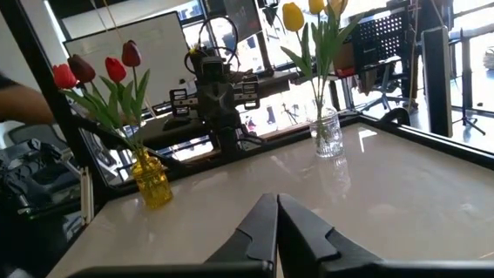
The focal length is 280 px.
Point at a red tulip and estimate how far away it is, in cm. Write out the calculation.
Pixel: (63, 77)
Edges: (62, 65), (67, 88)
Size in the image = √((67 − 62)² + (88 − 65)²) = 24 px
Physical size ≈ 4.3 cm
Distance = focal length × physical size / size in the image = 280 × 4.3 / 24 = 50.2 cm
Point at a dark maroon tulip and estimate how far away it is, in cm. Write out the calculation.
Pixel: (131, 53)
Edges: (131, 40), (131, 66)
Size in the image = 66 − 40 = 26 px
Physical size ≈ 4.7 cm
Distance = focal length × physical size / size in the image = 280 × 4.7 / 26 = 50.6 cm
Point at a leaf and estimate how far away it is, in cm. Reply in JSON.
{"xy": [299, 62], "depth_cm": 53.2}
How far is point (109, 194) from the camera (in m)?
0.74
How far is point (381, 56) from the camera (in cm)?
227.6
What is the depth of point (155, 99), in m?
3.19
